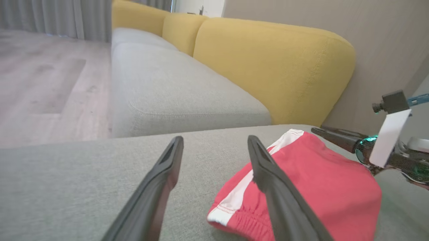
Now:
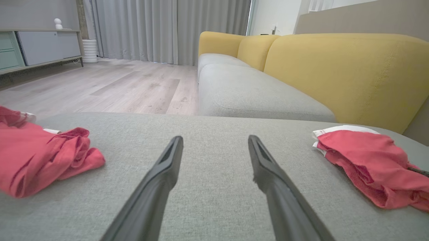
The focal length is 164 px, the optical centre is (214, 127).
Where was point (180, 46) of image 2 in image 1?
[85, 15]
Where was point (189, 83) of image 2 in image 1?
[101, 66]
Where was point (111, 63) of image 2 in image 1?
out of view
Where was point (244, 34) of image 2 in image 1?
[168, 8]
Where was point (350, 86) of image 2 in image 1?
[283, 81]
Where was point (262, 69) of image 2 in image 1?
[191, 54]
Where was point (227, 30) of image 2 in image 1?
[148, 2]
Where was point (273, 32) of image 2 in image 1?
[201, 12]
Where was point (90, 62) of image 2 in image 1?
out of view
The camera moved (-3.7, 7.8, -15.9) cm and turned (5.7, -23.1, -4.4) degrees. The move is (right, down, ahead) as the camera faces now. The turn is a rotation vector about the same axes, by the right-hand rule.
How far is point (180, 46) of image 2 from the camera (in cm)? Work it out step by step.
Same point in image 1: (85, 15)
Lens distortion: too large to triangulate
Estimated depth ≈ 329.2 cm
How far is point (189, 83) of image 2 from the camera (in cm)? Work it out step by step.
Same point in image 1: (101, 66)
Lens distortion: small
With the camera's turn undone = (101, 66) rotated by (-5.7, 23.1, 4.4) degrees = (186, 87)
Parallax in y = 87 − 83 = 4 px, too small to triangulate
Estimated depth ≈ 212.2 cm
